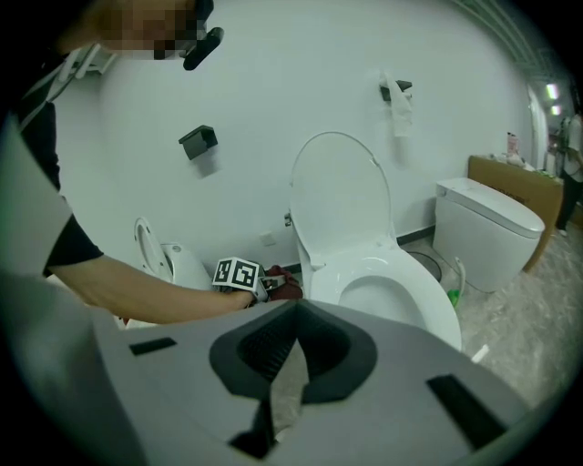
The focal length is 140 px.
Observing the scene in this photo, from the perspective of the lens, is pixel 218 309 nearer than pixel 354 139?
Yes

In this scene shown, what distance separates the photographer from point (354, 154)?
0.40m

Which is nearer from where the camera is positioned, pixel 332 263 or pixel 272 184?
pixel 332 263

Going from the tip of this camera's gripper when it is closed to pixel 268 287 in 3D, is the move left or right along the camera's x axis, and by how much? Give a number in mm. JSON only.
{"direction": "left", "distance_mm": 70}

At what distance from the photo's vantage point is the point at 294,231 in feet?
1.62

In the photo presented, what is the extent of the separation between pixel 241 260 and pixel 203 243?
2.829 ft

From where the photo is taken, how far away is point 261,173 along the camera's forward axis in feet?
2.38

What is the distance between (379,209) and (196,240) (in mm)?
1174

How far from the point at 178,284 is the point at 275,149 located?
874mm

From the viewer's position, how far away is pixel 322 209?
0.46 m

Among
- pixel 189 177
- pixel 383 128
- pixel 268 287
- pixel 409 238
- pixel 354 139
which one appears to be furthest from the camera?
pixel 409 238

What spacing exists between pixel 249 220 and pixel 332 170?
622 millimetres

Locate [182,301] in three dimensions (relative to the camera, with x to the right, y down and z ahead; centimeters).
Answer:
(-21.4, 12.9, 19.6)

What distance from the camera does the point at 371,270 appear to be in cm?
40.6

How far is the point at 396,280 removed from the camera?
0.35 m

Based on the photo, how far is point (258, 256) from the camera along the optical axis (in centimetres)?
98.7

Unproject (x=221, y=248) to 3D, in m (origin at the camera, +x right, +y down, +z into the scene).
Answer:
(-0.567, 0.123, 0.952)

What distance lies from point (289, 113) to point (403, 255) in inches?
31.98

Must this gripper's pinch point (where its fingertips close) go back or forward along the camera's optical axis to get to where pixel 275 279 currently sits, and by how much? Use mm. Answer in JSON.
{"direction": "forward", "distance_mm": 260}

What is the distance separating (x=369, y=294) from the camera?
1.627 feet

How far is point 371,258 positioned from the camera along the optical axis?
0.42 metres

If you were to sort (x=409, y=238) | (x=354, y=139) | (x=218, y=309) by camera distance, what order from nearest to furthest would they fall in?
(x=218, y=309) → (x=354, y=139) → (x=409, y=238)

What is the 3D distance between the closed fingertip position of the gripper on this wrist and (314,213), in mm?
381

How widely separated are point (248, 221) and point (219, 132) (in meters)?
0.56

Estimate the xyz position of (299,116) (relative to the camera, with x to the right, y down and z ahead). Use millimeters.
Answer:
(9, -604, 587)

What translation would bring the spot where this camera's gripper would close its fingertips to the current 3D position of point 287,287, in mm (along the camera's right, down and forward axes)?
(-25, 118, 305)

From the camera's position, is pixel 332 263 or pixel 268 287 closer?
pixel 268 287
